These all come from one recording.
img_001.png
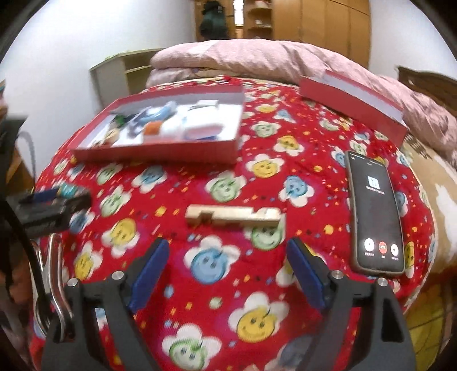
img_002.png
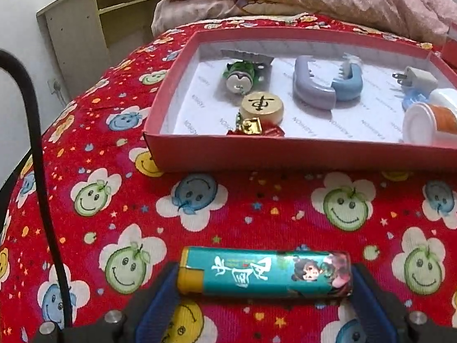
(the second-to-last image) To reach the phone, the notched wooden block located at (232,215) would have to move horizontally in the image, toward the right.
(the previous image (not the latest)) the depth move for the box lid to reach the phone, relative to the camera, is closer
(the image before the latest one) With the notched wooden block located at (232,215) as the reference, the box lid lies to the right in the picture.
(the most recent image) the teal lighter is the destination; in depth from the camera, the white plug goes closer
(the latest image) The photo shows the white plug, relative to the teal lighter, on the right.
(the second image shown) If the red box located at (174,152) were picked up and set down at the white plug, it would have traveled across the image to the right.
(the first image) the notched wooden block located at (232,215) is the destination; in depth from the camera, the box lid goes closer
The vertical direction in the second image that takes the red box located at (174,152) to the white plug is up.
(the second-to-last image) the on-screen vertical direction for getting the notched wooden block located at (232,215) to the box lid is up
